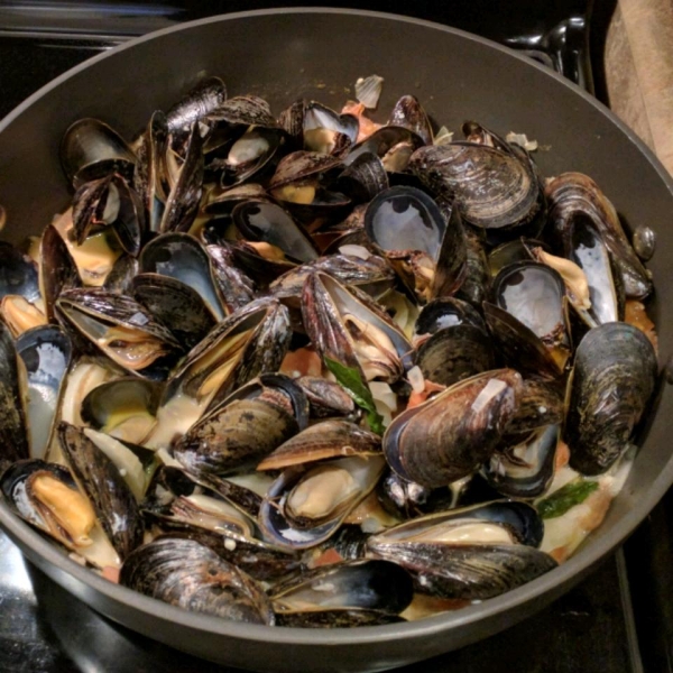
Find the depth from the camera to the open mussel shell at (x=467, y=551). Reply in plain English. Close to 404 millimeters.
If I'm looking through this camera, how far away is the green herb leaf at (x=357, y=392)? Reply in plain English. Roughly 448 millimeters from the viewpoint.
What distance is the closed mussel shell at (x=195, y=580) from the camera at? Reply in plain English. Looks like 399 millimeters.
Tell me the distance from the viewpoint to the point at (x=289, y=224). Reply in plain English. Depth: 504 millimeters.
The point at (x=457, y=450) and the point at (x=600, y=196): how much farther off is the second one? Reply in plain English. The point at (x=600, y=196) is farther by 111 millimeters.
